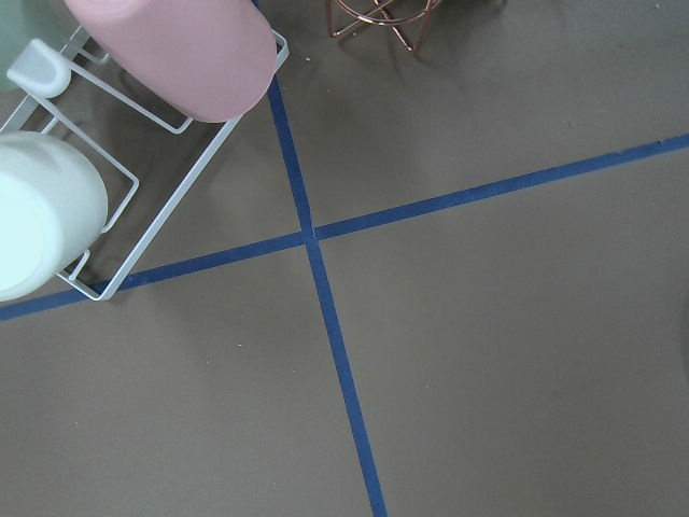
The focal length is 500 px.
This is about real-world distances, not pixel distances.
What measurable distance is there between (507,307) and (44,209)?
294mm

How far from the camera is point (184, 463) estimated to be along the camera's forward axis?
36.1cm

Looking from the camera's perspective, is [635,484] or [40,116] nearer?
[635,484]

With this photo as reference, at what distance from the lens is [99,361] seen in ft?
1.206

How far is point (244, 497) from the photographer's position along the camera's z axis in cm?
35.8

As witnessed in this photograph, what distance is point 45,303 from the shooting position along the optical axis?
37.1 cm

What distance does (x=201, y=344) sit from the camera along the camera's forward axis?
1.202 ft

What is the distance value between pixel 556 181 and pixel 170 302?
0.973 feet

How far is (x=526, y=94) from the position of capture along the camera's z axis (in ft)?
1.221

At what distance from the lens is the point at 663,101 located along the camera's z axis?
1.211ft

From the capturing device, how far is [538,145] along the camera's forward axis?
0.369 meters

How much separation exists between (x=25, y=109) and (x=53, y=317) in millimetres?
155

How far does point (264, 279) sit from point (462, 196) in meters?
0.158

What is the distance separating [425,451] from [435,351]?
7.1cm

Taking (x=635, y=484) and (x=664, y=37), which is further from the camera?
(x=664, y=37)

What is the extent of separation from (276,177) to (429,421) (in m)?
0.210

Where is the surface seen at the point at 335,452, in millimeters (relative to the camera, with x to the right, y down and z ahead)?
(-7, 137, 358)

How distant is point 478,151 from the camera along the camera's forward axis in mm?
370

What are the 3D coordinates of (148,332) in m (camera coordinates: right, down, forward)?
(-0.145, 0.052, 0.368)

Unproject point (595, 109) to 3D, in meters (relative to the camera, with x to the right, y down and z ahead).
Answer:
(0.186, -0.113, 0.370)
